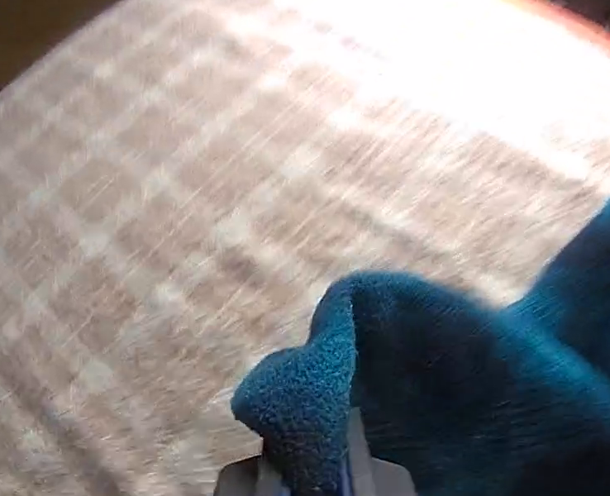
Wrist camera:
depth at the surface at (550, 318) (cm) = 16
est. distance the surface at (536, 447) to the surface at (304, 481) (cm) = 7
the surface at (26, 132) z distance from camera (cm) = 26
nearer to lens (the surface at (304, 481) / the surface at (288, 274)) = surface at (304, 481)
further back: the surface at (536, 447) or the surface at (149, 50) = surface at (149, 50)
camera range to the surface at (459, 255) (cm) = 19
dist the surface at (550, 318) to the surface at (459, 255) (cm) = 5
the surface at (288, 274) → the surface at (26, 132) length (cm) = 18
